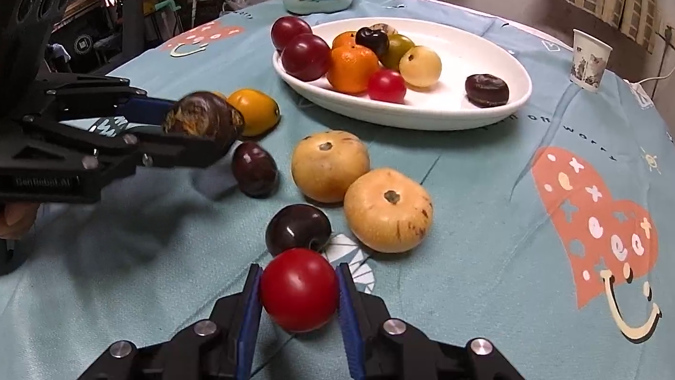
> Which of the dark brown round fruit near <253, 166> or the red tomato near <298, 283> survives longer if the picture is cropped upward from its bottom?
The dark brown round fruit.
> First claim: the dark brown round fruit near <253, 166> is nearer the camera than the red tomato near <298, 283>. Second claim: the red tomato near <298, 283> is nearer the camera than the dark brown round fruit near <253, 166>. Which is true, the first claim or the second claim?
The second claim.
